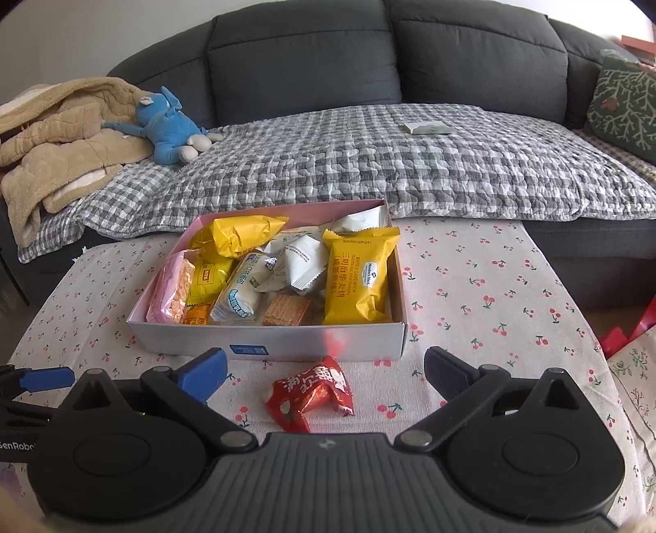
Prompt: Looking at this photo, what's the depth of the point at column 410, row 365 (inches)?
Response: Close to 9.2 inches.

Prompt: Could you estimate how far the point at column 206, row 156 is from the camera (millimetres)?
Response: Estimated at 608 millimetres.

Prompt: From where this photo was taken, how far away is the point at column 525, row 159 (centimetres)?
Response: It's 37.4 centimetres away.

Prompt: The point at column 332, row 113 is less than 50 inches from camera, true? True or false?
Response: True

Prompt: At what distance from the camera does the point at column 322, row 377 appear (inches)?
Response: Depth: 7.8 inches.

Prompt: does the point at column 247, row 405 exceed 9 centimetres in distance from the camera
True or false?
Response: True

